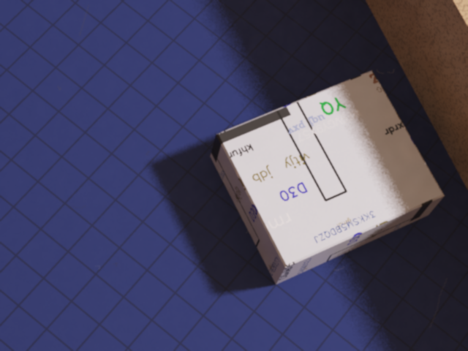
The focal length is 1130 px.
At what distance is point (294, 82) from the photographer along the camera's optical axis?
54.5 cm

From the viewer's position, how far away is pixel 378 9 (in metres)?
0.556

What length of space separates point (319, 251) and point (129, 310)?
86 mm

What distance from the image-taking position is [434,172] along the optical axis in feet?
1.759

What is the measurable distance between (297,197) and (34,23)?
0.154 m

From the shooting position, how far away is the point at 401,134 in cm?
51.1

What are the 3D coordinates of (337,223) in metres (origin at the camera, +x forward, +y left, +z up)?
(0.491, -0.045, -0.021)

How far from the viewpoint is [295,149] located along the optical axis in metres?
0.502

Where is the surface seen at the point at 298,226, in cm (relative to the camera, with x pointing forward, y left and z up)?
(48.9, -2.8, -2.2)

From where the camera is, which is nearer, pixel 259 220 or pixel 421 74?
pixel 259 220

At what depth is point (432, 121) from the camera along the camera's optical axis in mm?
544

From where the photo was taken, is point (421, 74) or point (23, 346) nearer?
point (23, 346)

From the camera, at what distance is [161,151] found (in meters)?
0.524

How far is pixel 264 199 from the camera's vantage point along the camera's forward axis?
49.1cm

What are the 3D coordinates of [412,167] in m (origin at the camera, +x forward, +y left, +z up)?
(0.505, -0.079, 0.004)

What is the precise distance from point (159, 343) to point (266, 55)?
0.151 meters

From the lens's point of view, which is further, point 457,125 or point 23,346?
point 457,125

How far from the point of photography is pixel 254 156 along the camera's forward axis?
49.8 centimetres

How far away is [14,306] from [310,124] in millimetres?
152

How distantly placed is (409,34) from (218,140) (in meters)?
0.108
